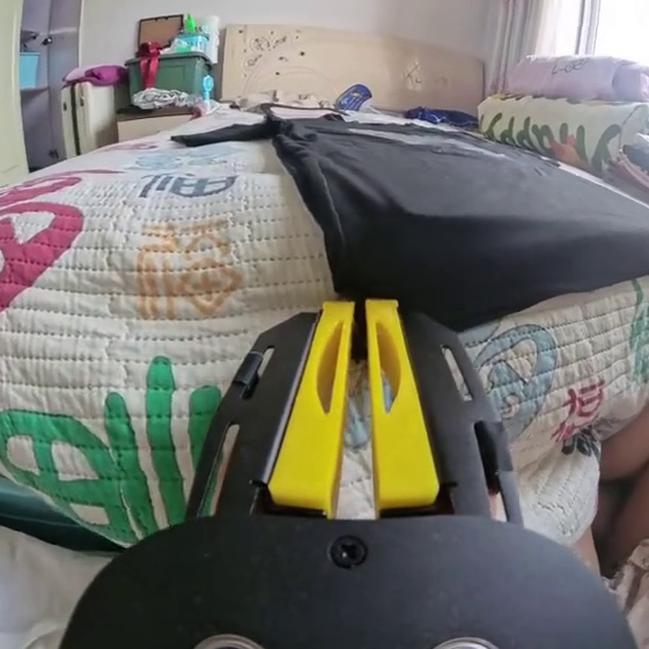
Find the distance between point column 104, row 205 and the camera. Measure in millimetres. 229 mm or so.
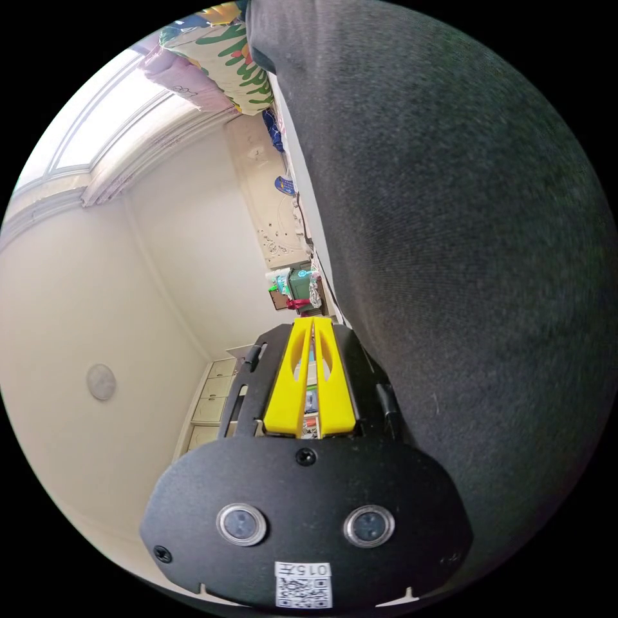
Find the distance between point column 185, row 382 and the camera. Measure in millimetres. 2808 mm or so.
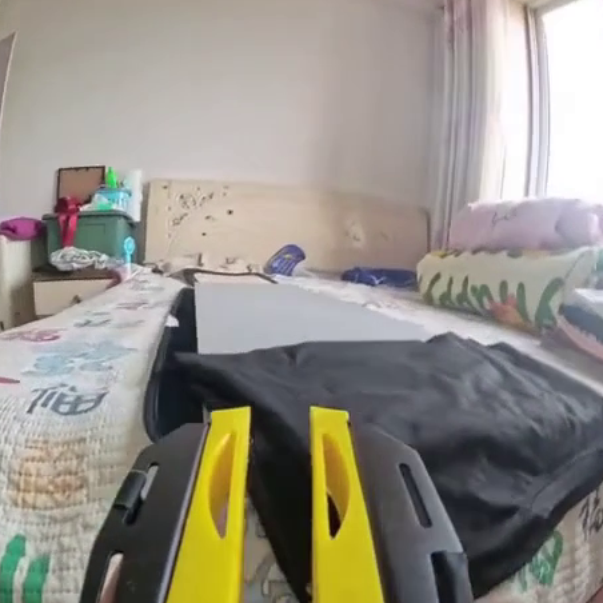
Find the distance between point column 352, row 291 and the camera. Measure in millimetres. 2030 mm or so.
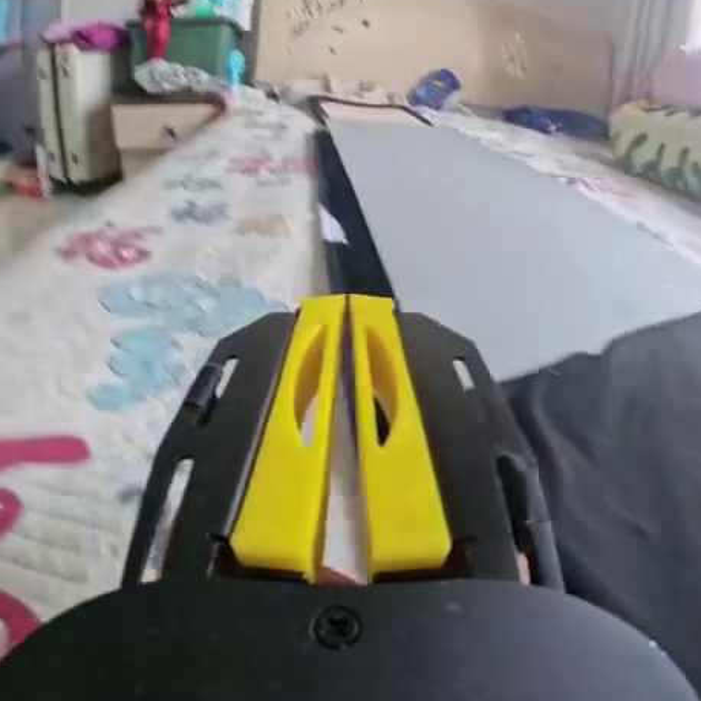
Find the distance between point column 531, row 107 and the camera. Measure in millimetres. 2102 mm or so.
